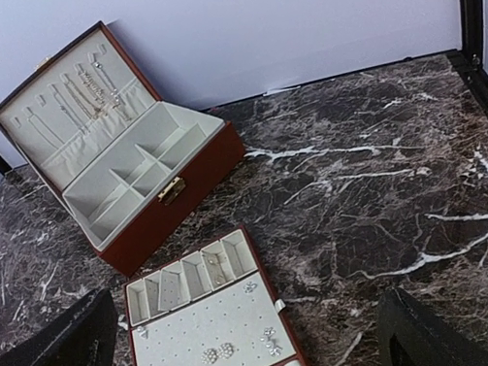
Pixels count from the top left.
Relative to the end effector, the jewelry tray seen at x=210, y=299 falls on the left.
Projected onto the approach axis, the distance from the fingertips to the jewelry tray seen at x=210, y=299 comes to 13.4cm.
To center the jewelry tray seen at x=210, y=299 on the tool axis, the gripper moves 3.4cm left and 17.0cm down.
